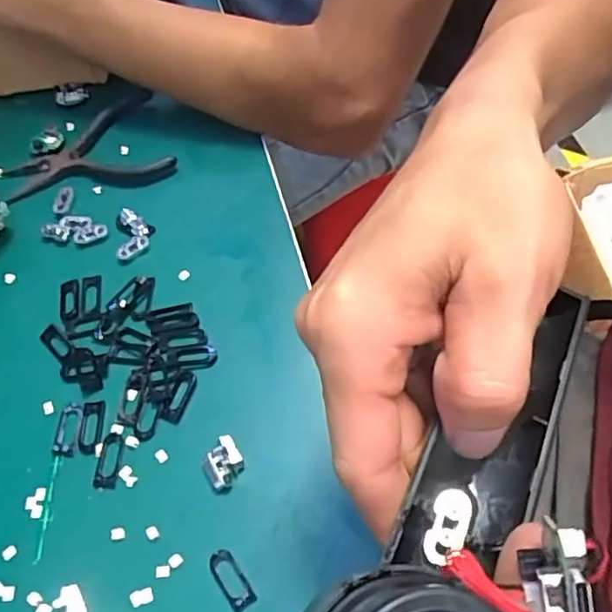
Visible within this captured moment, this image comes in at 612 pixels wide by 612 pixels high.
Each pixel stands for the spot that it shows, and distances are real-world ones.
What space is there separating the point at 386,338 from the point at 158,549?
0.195 m

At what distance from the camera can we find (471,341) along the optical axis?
168 millimetres

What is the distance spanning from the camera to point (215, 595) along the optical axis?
290 mm

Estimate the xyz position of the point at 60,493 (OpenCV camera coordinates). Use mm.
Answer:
(-126, 96, 322)

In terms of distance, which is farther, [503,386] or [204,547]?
[204,547]

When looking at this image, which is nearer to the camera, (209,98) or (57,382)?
(57,382)

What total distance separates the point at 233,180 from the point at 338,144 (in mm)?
75

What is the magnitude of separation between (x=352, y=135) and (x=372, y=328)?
26.5 cm

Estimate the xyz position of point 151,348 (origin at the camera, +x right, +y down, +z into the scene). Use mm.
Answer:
(-88, 24, 355)

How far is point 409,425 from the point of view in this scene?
19.6 centimetres

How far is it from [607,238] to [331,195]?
0.429 meters

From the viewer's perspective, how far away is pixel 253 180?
409mm

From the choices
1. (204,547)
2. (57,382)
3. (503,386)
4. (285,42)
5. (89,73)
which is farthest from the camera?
(89,73)

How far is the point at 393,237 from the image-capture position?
0.174 meters

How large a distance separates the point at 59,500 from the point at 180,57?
27.6 cm

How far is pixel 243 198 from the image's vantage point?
15.98 inches

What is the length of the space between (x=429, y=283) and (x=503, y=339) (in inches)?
0.97

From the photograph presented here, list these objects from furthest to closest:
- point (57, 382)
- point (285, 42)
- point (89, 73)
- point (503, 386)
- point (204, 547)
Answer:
point (89, 73) > point (285, 42) > point (57, 382) > point (204, 547) > point (503, 386)

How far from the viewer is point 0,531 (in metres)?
0.316

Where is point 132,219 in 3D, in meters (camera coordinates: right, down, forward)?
(-0.111, -0.055, 0.395)

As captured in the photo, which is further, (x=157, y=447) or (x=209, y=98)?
(x=209, y=98)

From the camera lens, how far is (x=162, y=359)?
0.351 meters

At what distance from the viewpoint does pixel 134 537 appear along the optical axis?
12.05 inches
